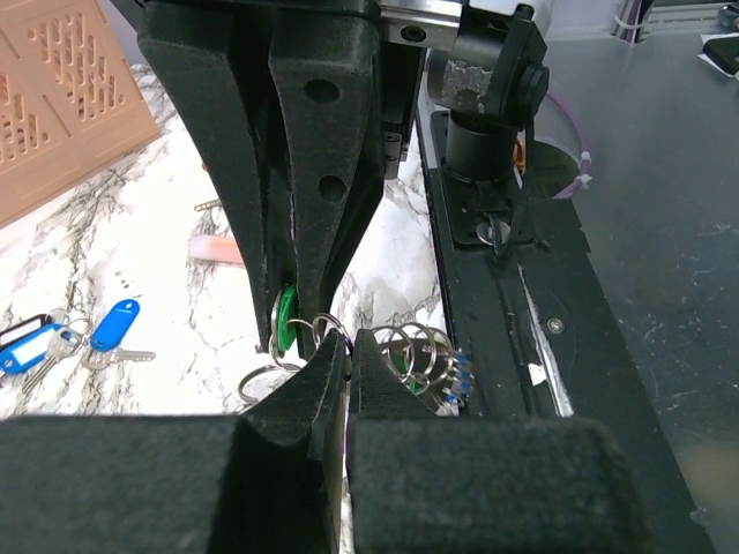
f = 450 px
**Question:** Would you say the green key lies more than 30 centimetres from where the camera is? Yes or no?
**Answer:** No

